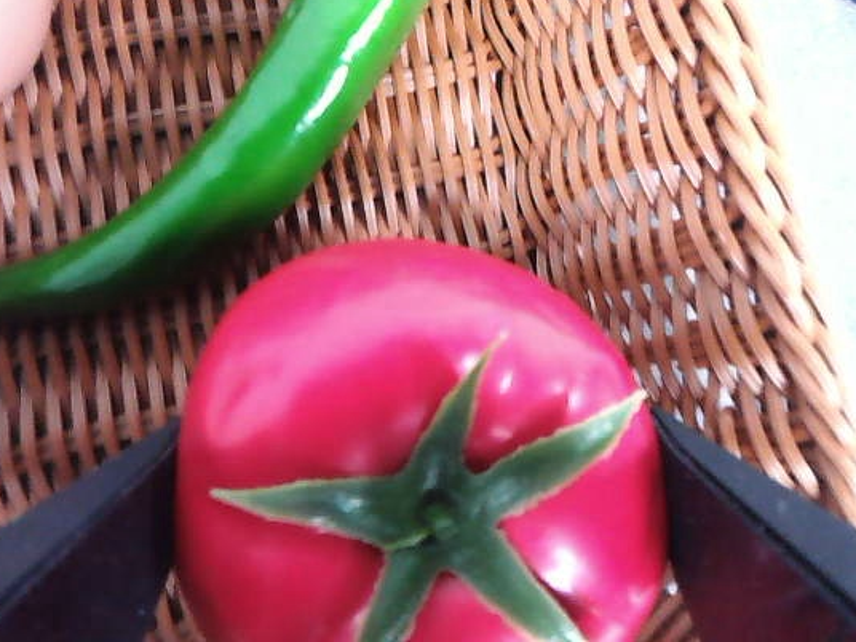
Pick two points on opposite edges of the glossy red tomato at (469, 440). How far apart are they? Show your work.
Actual size ≈ 7.0 cm
Edges: (181, 440), (658, 440)
Apparent size = 658 − 181 = 477 px
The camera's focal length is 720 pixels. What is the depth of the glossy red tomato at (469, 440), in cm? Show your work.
Distance from the camera = focal length × actual size / apparent size = 720 × 7.0 / 477 = 10.6 cm
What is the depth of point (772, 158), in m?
0.131
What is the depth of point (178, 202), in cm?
14.5
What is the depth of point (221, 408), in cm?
10.4
